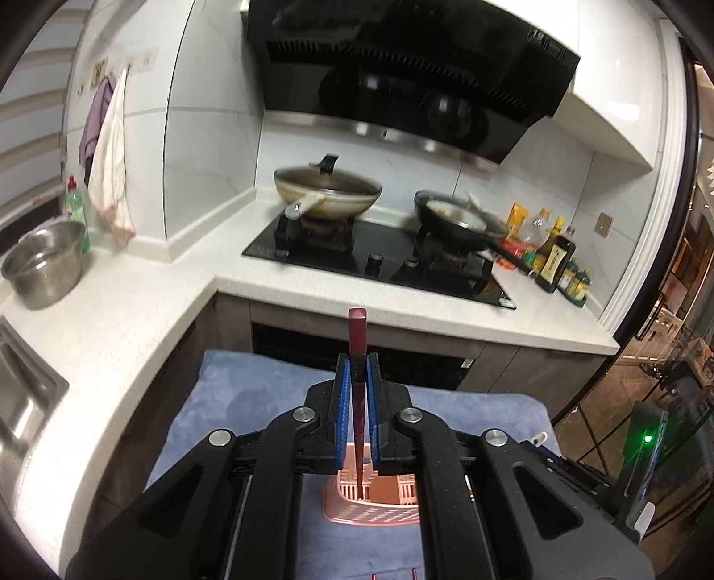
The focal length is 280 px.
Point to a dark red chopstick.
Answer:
[357, 330]

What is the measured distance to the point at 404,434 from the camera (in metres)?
0.073

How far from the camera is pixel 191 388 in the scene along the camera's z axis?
49.2 centimetres

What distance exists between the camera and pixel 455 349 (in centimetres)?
65.5

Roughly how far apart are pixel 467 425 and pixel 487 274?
0.516 m

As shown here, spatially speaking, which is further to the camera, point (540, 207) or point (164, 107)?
point (540, 207)

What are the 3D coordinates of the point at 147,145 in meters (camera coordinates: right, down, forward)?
(-0.450, -0.308, 0.394)

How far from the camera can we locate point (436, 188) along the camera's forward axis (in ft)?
3.281

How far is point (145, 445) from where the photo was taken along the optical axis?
0.306 meters

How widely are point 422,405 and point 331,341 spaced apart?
280 millimetres

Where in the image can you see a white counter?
(134,321)

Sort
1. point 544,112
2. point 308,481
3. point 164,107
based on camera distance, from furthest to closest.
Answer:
point 544,112 → point 164,107 → point 308,481

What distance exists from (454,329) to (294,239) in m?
0.483

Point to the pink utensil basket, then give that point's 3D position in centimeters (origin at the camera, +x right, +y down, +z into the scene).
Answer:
(379, 513), at (2.3, 23.1, 21.3)

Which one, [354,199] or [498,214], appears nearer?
[354,199]

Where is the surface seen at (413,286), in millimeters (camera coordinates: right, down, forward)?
(138, -7, 676)

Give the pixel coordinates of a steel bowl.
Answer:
[43, 263]

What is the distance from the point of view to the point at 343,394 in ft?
0.303

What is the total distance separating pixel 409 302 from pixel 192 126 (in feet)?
2.193

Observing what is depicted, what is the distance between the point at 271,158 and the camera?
95.6 cm

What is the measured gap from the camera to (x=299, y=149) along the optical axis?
3.077 ft
